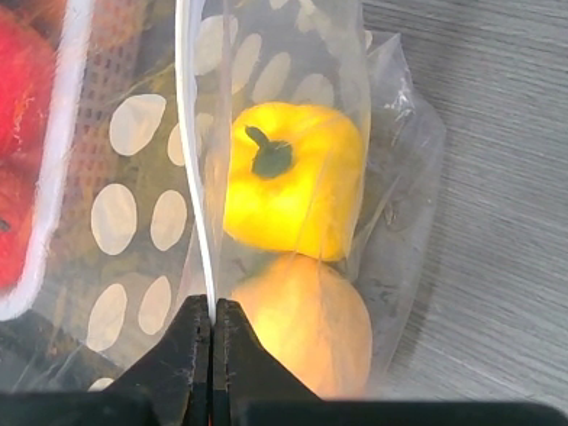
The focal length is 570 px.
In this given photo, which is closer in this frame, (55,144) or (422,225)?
(55,144)

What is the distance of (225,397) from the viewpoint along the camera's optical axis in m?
0.080

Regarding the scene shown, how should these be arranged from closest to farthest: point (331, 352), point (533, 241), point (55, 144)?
point (331, 352)
point (55, 144)
point (533, 241)

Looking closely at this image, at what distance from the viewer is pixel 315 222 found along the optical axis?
10.32 inches

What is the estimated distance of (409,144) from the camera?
32.5 centimetres

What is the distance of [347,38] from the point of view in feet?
1.051

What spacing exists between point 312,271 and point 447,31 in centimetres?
15.4

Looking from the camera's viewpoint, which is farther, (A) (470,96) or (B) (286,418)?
(A) (470,96)

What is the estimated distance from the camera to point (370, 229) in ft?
1.090

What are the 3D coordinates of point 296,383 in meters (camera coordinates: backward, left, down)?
(-0.086, -0.002, 0.026)

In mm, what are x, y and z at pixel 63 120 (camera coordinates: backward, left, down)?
(-280, 112, -47)

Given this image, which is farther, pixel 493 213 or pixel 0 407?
pixel 493 213

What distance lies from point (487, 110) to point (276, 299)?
154 mm

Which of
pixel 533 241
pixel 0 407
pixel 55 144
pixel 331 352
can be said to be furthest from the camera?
pixel 533 241

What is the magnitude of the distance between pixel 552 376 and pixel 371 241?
115 millimetres

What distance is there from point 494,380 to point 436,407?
302mm

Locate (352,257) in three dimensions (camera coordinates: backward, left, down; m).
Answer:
(-0.336, -0.039, 0.026)

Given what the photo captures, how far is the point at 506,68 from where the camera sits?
0.308m

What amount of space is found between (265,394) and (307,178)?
0.597 feet

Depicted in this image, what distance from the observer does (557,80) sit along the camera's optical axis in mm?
299

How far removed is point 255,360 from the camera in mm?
97

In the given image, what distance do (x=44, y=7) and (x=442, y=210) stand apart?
230 mm

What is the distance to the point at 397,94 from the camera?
0.327m
